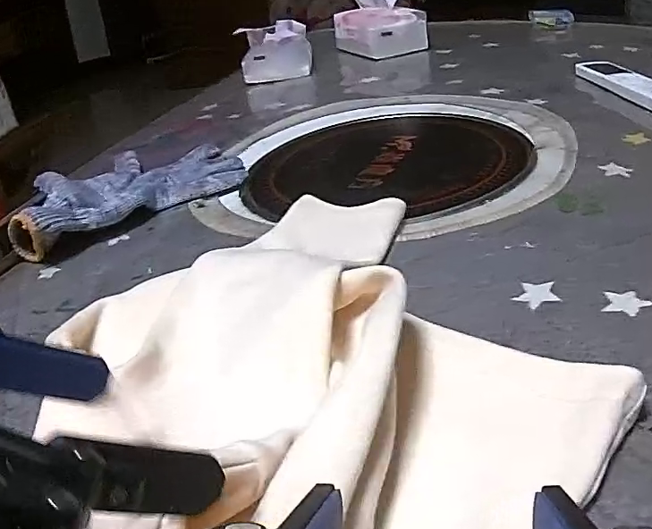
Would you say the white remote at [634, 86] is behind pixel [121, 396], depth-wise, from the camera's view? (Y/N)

Y.

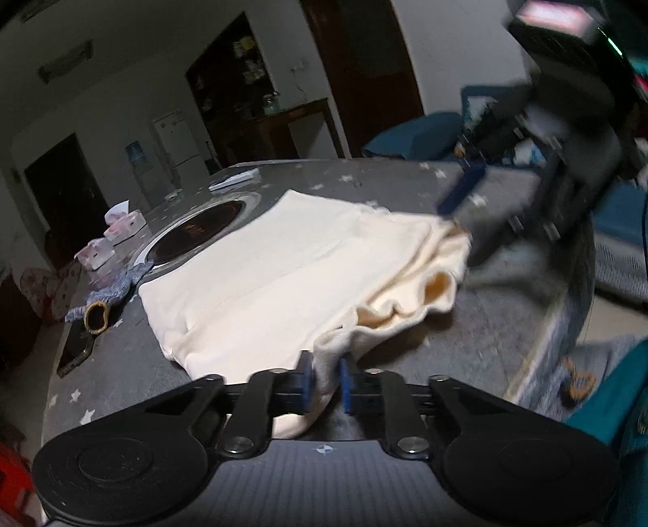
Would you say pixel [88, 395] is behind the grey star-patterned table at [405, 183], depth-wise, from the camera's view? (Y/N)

N.

